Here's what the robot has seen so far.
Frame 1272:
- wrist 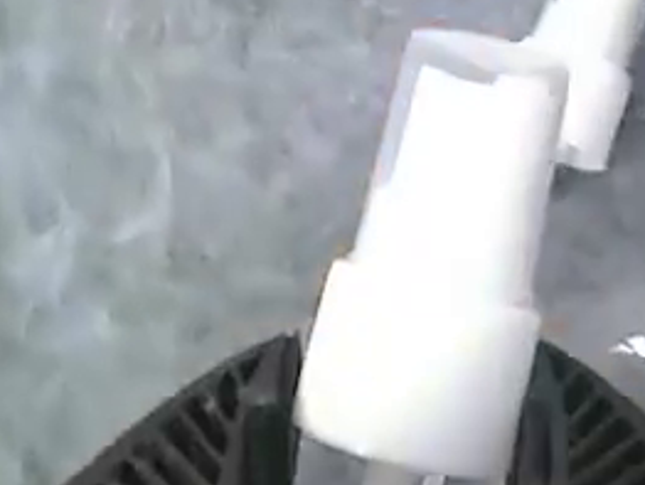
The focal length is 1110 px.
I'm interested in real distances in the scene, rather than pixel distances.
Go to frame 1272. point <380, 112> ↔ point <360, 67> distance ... 1 cm
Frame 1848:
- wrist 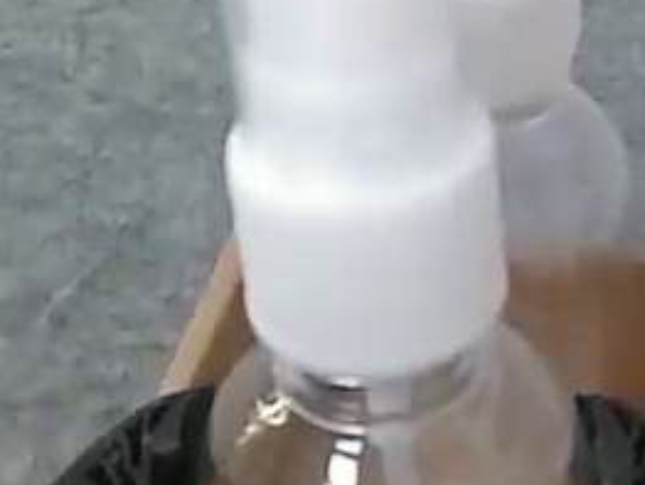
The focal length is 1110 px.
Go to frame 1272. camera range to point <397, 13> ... 23 cm
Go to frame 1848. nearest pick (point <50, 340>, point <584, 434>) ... point <584, 434>
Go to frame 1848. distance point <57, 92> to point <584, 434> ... 32 cm
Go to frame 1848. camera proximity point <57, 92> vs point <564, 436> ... point <564, 436>
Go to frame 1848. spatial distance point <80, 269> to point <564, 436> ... 25 cm
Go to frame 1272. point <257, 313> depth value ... 23 cm
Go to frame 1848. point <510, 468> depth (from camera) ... 11 cm
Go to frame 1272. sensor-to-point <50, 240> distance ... 24 cm
